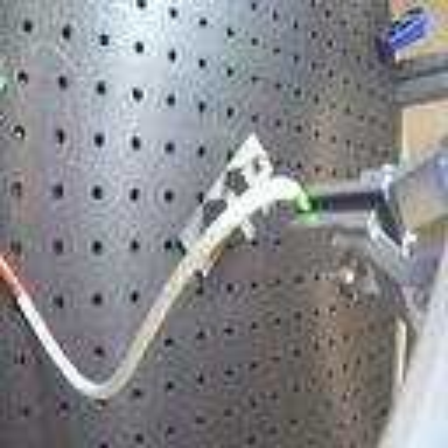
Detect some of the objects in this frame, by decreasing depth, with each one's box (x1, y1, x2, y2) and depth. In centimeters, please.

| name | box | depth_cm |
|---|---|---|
| metal bracket | [396, 49, 448, 105] | 39.0 |
| blue clamp | [378, 7, 427, 63] | 38.0 |
| metal bracket | [178, 133, 273, 276] | 27.6 |

